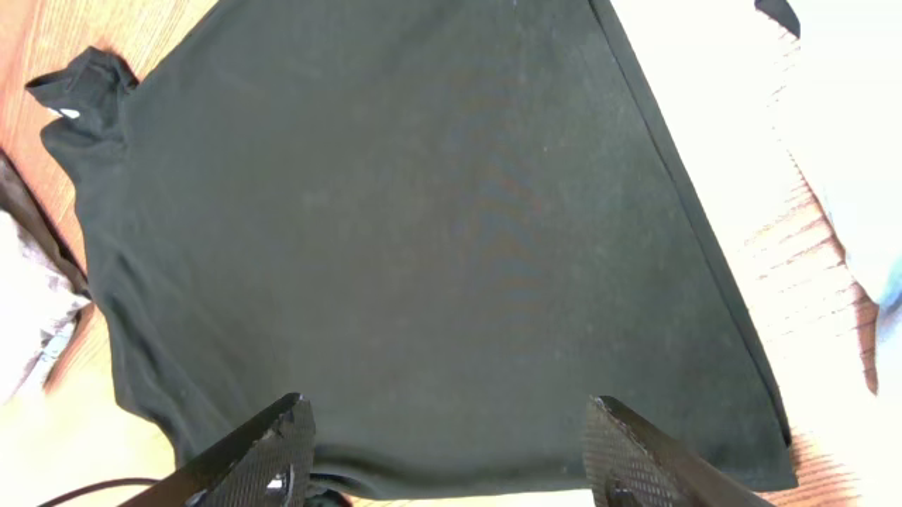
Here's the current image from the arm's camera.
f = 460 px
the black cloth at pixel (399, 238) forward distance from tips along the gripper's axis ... 229 mm
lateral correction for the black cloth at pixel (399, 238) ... left
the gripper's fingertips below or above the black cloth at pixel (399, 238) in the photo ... below
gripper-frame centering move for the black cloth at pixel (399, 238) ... left by 35 mm / down by 56 mm
